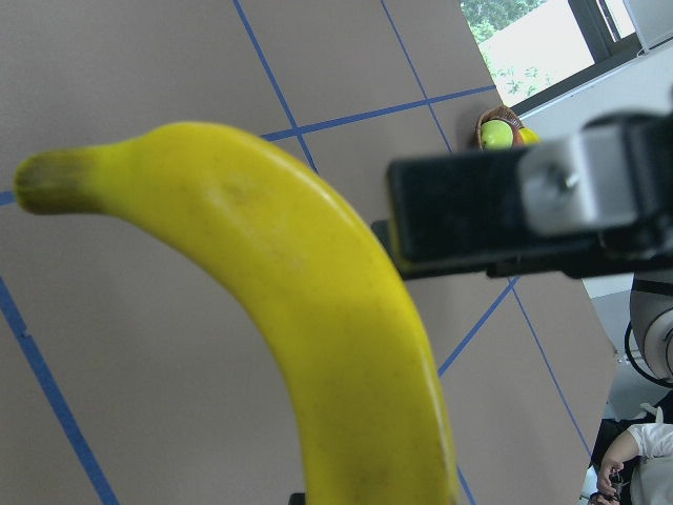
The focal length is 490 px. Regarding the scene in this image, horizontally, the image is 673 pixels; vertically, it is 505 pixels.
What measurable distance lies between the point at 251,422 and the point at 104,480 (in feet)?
0.464

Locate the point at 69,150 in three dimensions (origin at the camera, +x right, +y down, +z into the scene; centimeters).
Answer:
(-7.5, -2.9, 13.7)

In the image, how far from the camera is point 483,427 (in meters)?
0.761

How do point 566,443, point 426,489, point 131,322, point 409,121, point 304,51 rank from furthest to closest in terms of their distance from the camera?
point 566,443 > point 409,121 > point 304,51 > point 131,322 > point 426,489

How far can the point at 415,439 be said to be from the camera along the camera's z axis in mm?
119

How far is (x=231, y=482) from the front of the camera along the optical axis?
44.7 cm

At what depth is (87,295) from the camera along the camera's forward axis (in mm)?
404

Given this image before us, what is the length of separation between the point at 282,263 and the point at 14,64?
426 mm

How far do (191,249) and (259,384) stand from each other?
15.62 inches

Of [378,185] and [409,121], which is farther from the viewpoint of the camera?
[409,121]

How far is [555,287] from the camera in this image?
113.8cm

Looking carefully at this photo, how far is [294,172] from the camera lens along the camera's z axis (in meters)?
0.124

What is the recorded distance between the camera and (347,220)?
0.125 meters

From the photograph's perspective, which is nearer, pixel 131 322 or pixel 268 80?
pixel 131 322

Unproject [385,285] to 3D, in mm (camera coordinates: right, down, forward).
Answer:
(12, 8, 123)

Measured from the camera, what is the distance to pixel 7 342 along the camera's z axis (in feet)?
1.165

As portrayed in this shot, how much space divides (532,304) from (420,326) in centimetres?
97.9

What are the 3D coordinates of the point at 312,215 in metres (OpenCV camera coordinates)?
(-0.006, -0.010, 0.122)

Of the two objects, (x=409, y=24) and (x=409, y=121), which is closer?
(x=409, y=121)

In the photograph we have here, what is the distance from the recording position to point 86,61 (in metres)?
0.462

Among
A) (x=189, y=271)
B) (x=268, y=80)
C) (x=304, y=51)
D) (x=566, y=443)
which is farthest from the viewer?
(x=566, y=443)

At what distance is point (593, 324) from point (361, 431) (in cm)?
131.6

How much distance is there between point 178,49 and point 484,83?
0.849 meters
